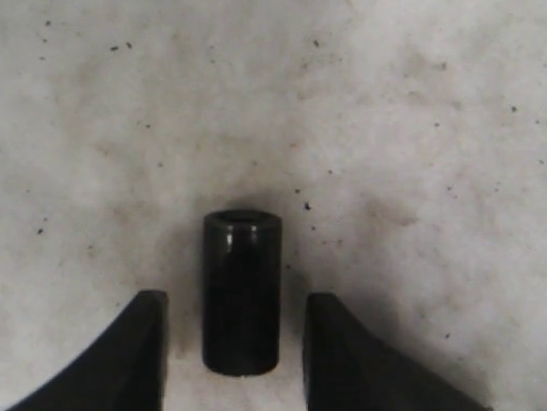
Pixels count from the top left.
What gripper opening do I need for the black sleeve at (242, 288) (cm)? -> 2cm
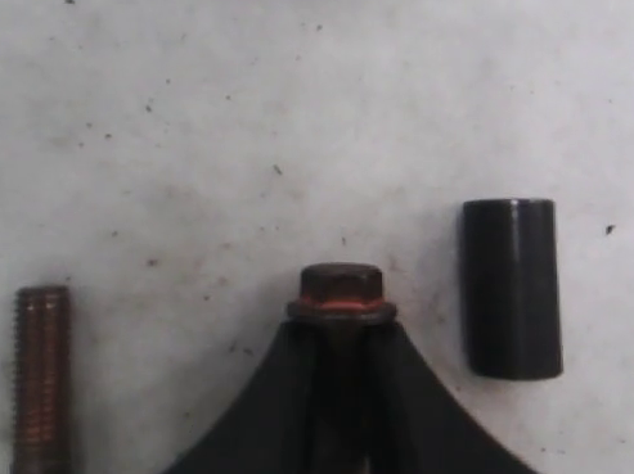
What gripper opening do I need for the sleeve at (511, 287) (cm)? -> 2cm
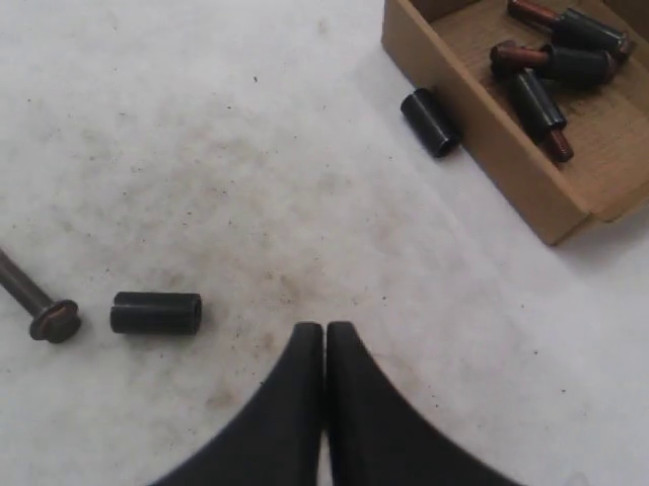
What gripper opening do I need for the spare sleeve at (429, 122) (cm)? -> 2cm
